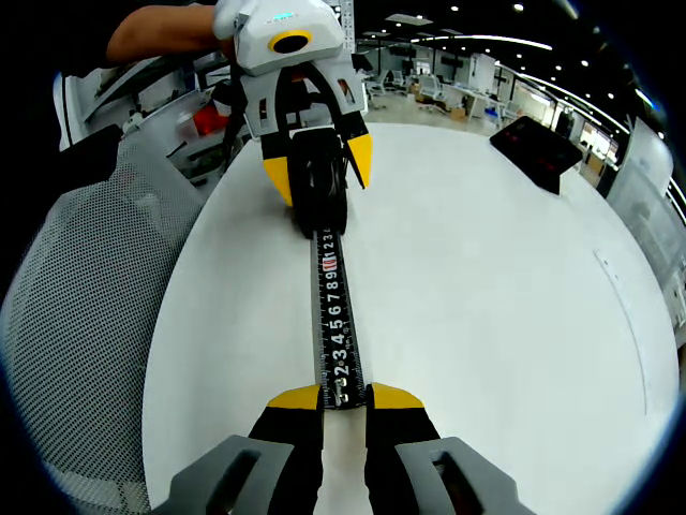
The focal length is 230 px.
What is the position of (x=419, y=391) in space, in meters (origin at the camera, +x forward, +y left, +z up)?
(0.123, -0.046, -0.074)

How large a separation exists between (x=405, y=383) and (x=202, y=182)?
5.008 ft

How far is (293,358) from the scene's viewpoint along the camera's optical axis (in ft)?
0.458

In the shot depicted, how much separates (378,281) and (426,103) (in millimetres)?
4596

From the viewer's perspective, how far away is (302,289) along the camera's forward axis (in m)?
0.174

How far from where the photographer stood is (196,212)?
0.268 m

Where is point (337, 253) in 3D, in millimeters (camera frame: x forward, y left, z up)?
(179, 7, 15)

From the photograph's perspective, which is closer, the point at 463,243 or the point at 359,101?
the point at 359,101

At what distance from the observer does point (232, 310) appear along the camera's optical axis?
163 mm

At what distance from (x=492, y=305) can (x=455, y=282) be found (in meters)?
0.038

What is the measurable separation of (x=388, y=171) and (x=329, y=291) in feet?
0.676

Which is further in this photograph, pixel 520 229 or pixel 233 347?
pixel 520 229

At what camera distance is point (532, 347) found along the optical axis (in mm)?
130

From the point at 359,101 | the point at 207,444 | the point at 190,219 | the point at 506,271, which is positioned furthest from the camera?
the point at 190,219

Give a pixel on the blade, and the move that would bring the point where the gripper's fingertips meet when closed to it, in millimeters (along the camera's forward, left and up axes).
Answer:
[333,311], offset (21, 12, 36)

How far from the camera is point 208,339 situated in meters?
0.147

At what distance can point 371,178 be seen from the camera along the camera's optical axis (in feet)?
0.886

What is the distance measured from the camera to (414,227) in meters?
0.211
